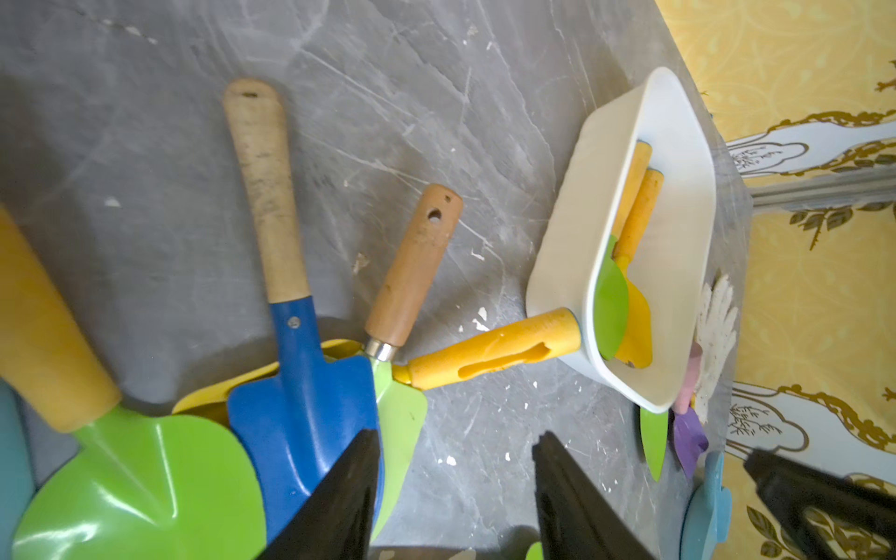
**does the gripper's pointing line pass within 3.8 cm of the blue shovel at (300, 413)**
No.

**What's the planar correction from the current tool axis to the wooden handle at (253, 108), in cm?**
Left 8.1 cm / up 8.6 cm.

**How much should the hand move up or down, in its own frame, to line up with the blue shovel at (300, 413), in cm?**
Down 3.4 cm.

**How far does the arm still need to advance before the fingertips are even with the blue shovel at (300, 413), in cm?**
Roughly 4.0 cm.

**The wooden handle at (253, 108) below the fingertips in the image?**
No.

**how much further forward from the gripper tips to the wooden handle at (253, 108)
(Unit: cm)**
Roughly 8.2 cm.

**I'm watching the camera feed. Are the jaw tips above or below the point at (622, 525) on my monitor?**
Above.

